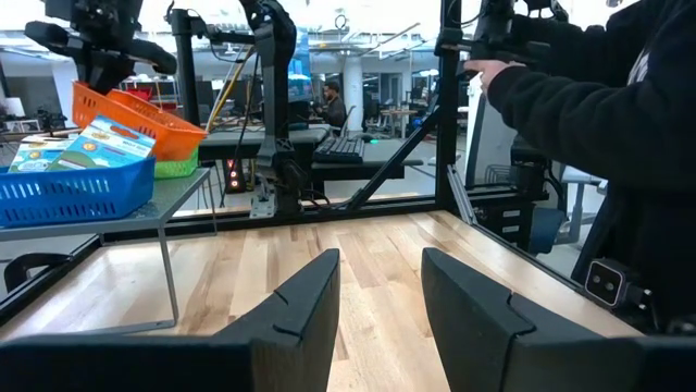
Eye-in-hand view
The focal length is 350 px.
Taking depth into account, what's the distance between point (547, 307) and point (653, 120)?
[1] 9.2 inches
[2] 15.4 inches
1
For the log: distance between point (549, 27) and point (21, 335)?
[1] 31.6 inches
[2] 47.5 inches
1
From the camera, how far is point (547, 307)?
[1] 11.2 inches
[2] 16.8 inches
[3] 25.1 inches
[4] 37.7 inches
2
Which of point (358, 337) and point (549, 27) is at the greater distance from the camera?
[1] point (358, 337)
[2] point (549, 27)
2
